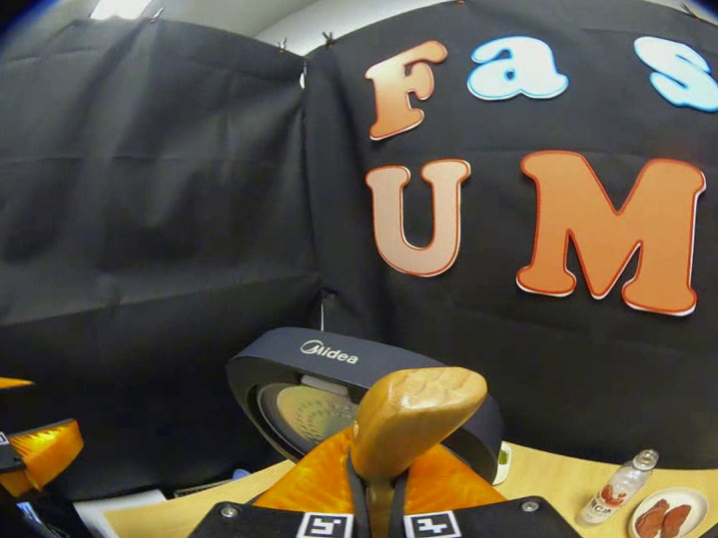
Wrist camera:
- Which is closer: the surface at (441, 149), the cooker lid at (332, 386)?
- The cooker lid at (332, 386).
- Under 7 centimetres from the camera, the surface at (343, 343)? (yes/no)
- No.
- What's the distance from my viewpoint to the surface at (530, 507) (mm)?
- 54 millimetres.
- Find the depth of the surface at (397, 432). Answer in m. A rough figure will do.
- 0.08 metres.
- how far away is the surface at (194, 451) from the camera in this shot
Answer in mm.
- 831 millimetres.
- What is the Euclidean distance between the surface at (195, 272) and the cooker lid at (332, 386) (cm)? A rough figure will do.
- 79 centimetres.
